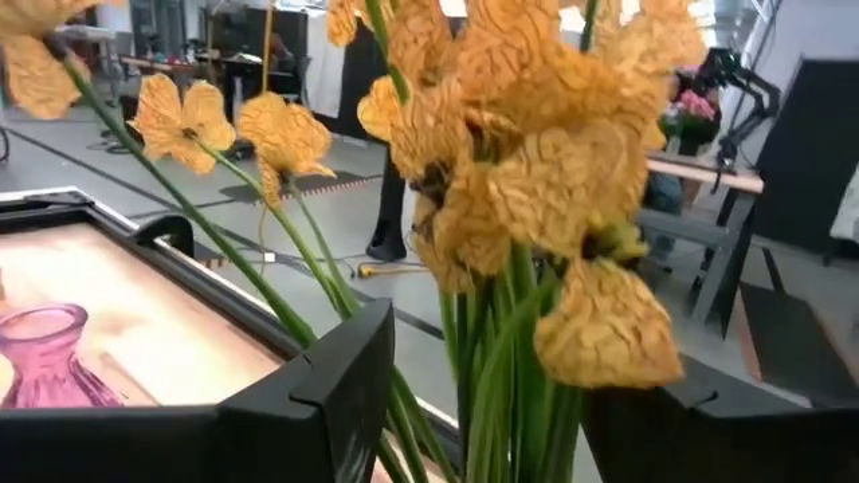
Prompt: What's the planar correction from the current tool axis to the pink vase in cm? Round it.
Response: 21cm to the left / 9cm down.

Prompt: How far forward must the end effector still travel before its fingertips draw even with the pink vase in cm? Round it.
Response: ~9cm.

